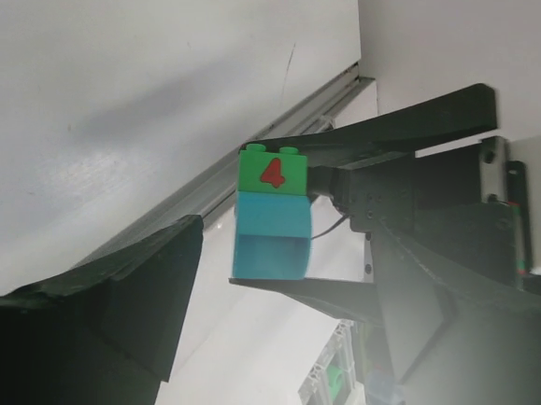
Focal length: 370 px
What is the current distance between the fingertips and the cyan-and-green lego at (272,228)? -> Something like 1 centimeter.
